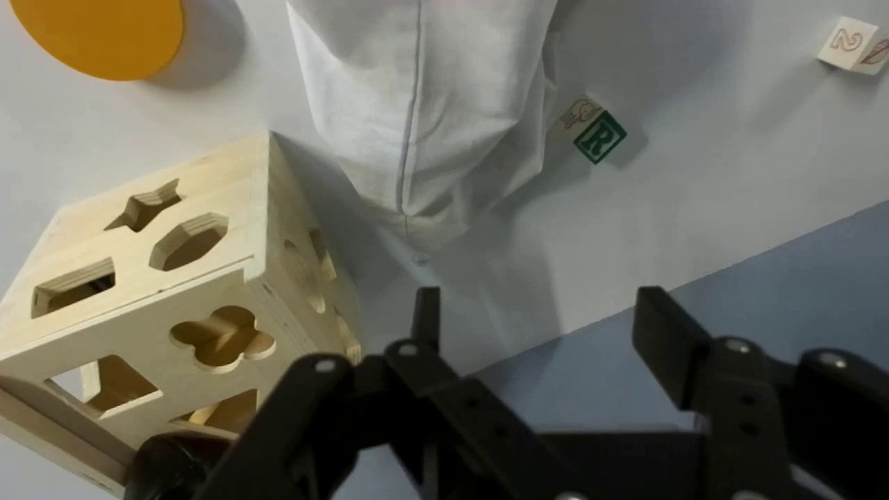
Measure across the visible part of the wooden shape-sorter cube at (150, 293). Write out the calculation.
Actual span ≈ 16.0 cm
Edges: (109, 192), (208, 436)
Span in the image = √((208 - 109)² + (436 - 192)²) = 263 px
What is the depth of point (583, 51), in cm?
33.3
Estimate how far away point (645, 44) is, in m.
0.339
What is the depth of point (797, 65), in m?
0.375
